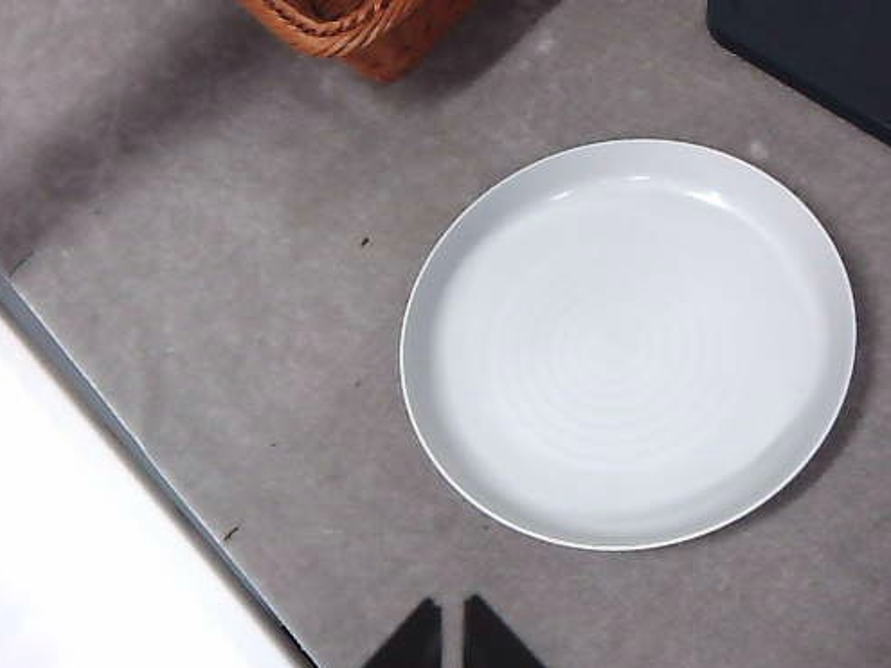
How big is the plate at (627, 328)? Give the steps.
Actual size ~ 18.4 cm
Opposite edges: (402, 345), (854, 345)
Size in pixels = 854 - 402 = 452 px
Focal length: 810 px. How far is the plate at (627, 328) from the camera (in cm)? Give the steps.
Distance = focal length * actual size / size in pixels = 810 * 18.4 / 452 = 33.0 cm
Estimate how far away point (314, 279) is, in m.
0.410
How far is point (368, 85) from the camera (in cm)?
44.0
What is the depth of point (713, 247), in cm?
35.2
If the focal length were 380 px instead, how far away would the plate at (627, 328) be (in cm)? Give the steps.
Distance = focal length * actual size / size in pixels = 380 * 18.4 / 452 = 15.5 cm
